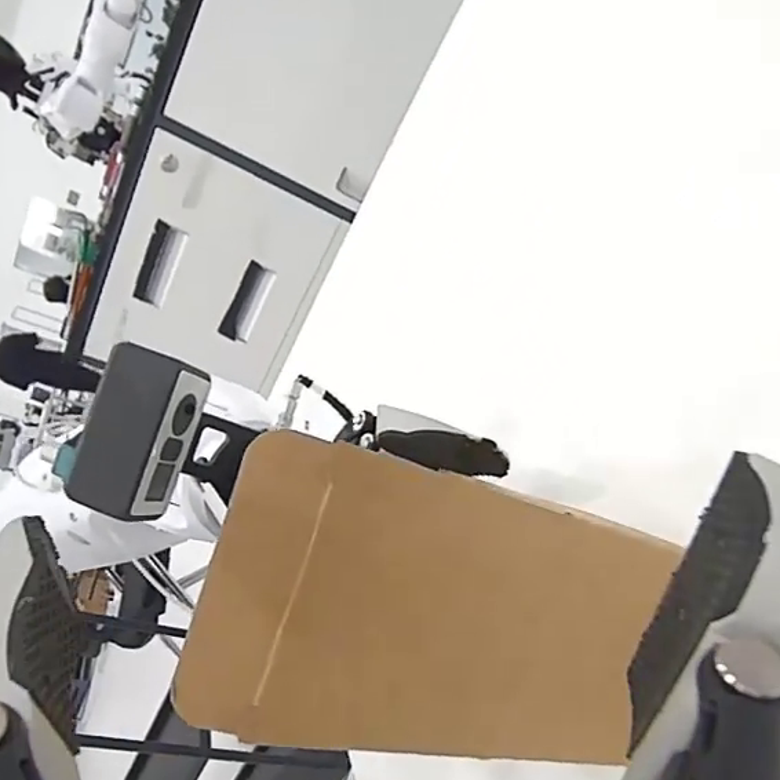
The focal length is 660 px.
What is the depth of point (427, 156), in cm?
56.6
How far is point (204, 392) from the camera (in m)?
0.27
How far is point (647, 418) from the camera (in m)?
0.29
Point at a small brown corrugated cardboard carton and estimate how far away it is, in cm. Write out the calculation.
Pixel: (378, 602)
Edge pixels: (391, 750), (465, 479)
Apparent span = √((465 − 391)² + (750 − 479)²) = 281 px
Physical span ≈ 7.3 cm
Distance from the camera = focal length × physical span / apparent span = 660 × 7.3 / 281 = 17.1 cm
